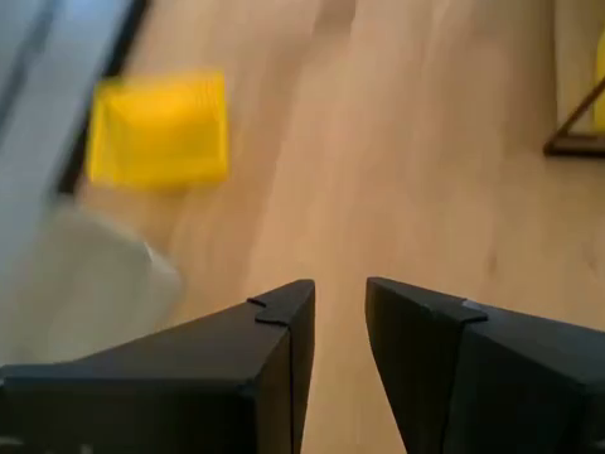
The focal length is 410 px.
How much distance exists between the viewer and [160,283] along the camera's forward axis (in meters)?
0.424

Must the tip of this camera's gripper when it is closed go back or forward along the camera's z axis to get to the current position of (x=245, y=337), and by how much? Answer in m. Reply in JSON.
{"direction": "back", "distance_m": 0.049}

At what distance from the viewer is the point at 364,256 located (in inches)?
16.64

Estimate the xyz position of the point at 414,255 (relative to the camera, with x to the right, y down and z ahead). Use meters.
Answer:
(0.113, 0.029, 0.416)

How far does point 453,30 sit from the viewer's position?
1.626ft

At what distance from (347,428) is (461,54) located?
0.431 m

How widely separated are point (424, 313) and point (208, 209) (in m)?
0.412

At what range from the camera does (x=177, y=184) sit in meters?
0.478

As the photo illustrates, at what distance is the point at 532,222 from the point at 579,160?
0.086 metres

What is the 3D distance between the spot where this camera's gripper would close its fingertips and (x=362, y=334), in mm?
306

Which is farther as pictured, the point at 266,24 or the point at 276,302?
the point at 266,24

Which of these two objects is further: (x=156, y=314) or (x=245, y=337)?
(x=156, y=314)

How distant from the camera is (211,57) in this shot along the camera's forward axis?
1.750 feet

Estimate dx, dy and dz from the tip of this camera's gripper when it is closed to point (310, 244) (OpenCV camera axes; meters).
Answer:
(0.000, -0.002, 0.326)

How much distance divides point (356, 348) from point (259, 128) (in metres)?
0.275

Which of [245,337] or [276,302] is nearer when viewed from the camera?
[245,337]

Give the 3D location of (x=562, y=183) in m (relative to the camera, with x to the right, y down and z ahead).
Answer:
(0.266, -0.044, 0.417)

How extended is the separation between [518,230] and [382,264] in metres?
0.140

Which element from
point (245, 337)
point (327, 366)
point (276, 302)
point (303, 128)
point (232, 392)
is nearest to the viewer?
point (232, 392)

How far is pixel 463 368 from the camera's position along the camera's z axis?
63 millimetres

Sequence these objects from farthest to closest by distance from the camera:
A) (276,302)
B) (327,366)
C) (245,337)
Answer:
(327,366) > (276,302) > (245,337)

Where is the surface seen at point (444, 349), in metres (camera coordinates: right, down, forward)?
(0.024, 0.021, 0.068)

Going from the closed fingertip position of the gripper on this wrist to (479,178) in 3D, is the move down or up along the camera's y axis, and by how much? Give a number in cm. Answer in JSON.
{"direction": "up", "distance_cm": 7.1}

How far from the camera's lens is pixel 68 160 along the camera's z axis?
51.0cm

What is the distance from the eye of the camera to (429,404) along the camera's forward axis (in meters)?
0.066

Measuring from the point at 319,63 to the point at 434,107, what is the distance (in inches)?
5.94

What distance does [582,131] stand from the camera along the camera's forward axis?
41.2cm
